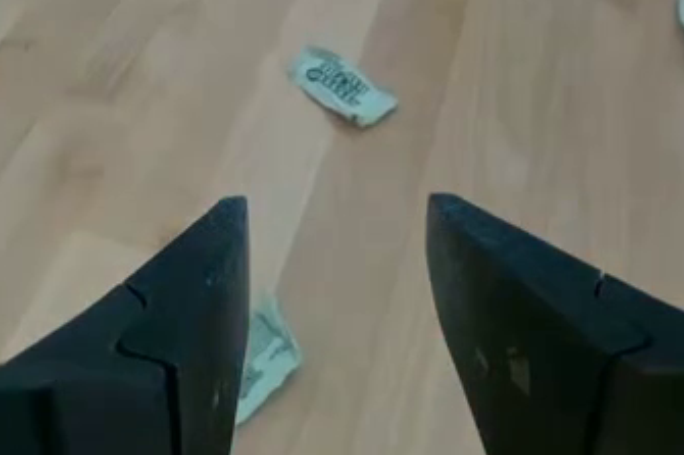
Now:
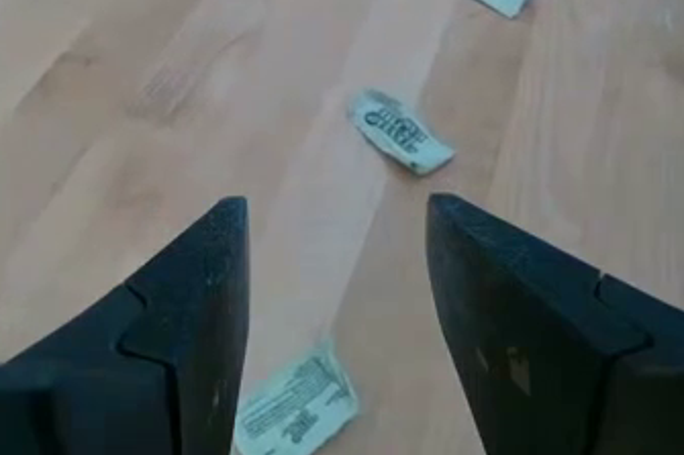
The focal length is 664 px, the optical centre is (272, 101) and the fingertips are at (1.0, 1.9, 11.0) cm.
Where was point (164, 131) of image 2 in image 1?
[105, 107]
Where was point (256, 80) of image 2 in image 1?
[196, 49]
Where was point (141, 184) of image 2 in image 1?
[84, 161]
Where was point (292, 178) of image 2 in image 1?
[235, 142]
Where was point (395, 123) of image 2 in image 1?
[336, 77]
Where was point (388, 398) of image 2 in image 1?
[332, 351]
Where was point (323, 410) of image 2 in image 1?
[268, 365]
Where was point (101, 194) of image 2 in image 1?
[43, 175]
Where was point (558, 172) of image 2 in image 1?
[504, 112]
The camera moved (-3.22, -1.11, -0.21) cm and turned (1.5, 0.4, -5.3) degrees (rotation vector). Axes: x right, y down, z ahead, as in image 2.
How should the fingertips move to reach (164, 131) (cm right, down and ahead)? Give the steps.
In image 1: (105, 107)
Lens distortion: small
With the camera's turn undone = (105, 107) rotated by (-1.5, -0.4, 5.3) degrees = (99, 109)
Parallax in x = 99 - 164 = -65 px
Pixels from centre = 99 - 272 = -173 px
Depth = (focal length * move right - pixels from centre * move ahead) / parallax = (664 * (-3.22) - (-173) * (-0.21)) / (-65) = (-2138.08 - 36.33) / (-65) = -2174.41 / (-65) = 33.5 cm
Right of the camera = (x - centre x) * depth / focal length = (164 - 272) * 33.5 / 664 = -5.4 cm
Down from the camera = (y - centre y) * depth / focal length = (131 - 101) * 33.5 / 664 = 1.5 cm
Offset = (right, down, depth) - fingertips = (-5.4, 1.5, 33.5) - (1.0, 1.9, 11.0) = (-6.4, -0.4, 22.5) cm
Between the fingers? no
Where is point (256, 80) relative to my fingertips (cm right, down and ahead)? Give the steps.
In image 1: (196, 49)
Lens distortion: small
With the camera's turn undone = (196, 49) rotated by (-1.5, -0.4, 5.3) degrees = (196, 59)
Parallax in x = 196 - 256 = -60 px
Pixels from centre = 196 - 272 = -76 px
Depth = (focal length * move right - pixels from centre * move ahead) / parallax = (664 * (-3.22) - (-76) * (-0.21)) / (-60) = (-2138.08 - 15.96) / (-60) = -2154.04 / (-60) = 35.9 cm
Right of the camera = (x - centre x) * depth / focal length = (256 - 272) * 35.9 / 664 = -0.9 cm
Down from the camera = (y - centre y) * depth / focal length = (80 - 101) * 35.9 / 664 = -1.1 cm
Offset = (right, down, depth) - fingertips = (-0.9, -1.1, 35.9) - (1.0, 1.9, 11.0) = (-1.9, -3.0, 24.9) cm
Between the fingers? no
